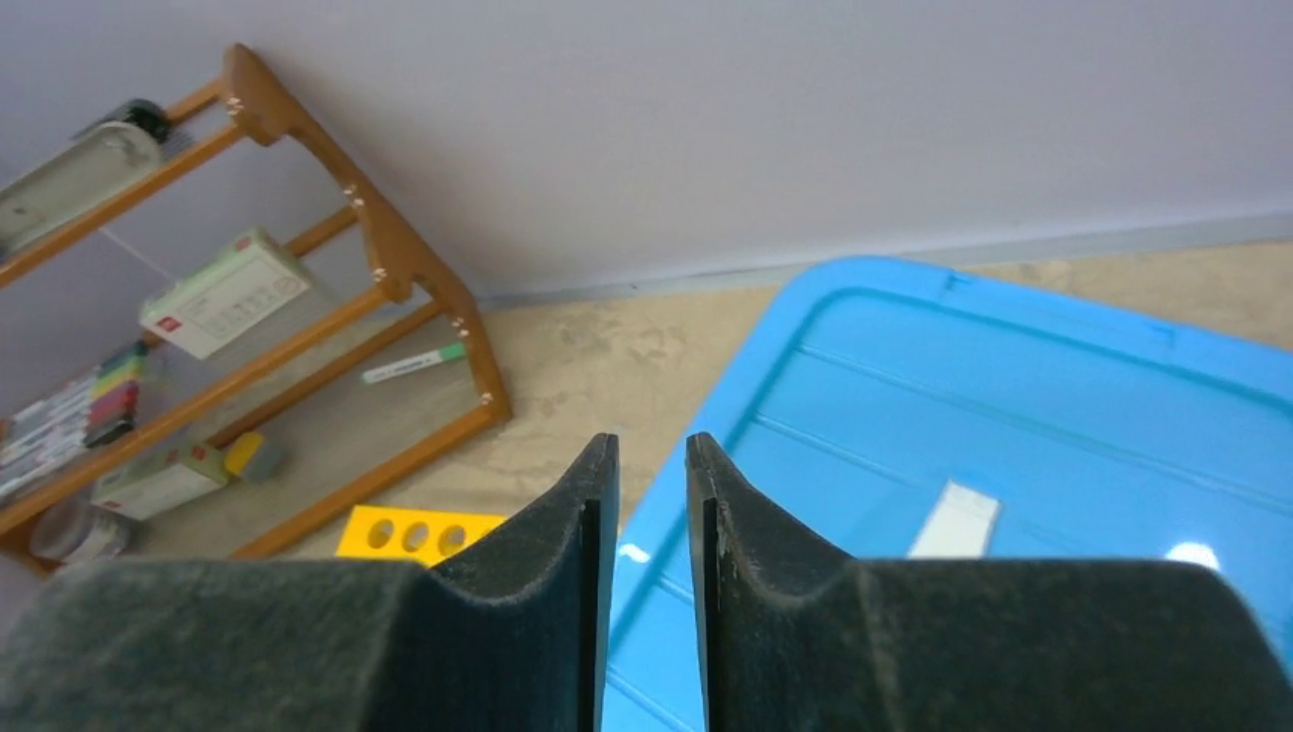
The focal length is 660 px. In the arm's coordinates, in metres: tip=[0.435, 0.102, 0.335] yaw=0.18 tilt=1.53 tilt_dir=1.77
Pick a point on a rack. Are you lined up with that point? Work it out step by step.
Rack: at (272, 118)
Where the gripper would land if lowered vertically: (778, 609)
Gap right in the picture ≈ -0.287 m
Gap up in the picture ≈ 0.328 m
Picture right, in the arm's axes = (cos(yaw), sin(yaw)) = (cos(0.18), sin(0.18)) = (0.984, 0.179)
Picture up, in the arm's axes = (-sin(yaw), cos(yaw)) = (-0.179, 0.984)
Move = gap right × picture right + gap up × picture up = -0.287 × (0.984, 0.179) + 0.328 × (-0.179, 0.984) = (-0.341, 0.271) m
New position = tip + move = (0.435, 0.102) + (-0.341, 0.271) = (0.094, 0.373) m
Distance to move = √((-0.341)² + 0.271²) = 0.436 m
Lined up (within 0.02 m)? 0.436 ≥ 0.02, so no
